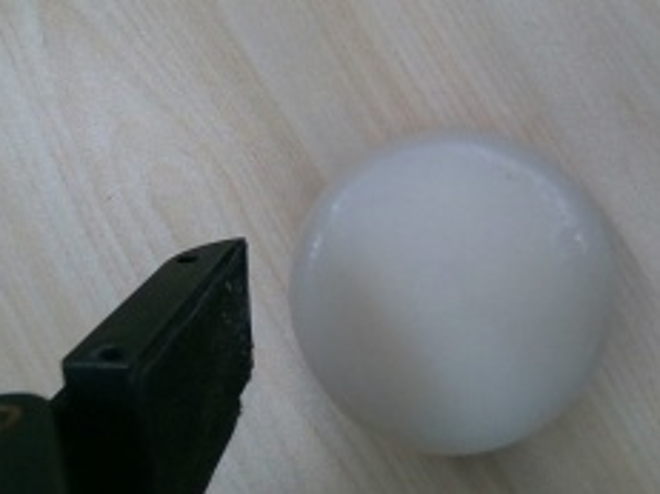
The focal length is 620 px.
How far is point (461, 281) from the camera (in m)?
0.119
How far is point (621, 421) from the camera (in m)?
0.154
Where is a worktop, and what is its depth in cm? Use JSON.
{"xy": [90, 61], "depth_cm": 15.6}
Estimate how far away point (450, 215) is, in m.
0.119
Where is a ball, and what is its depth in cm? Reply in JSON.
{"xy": [455, 289], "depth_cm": 11.9}
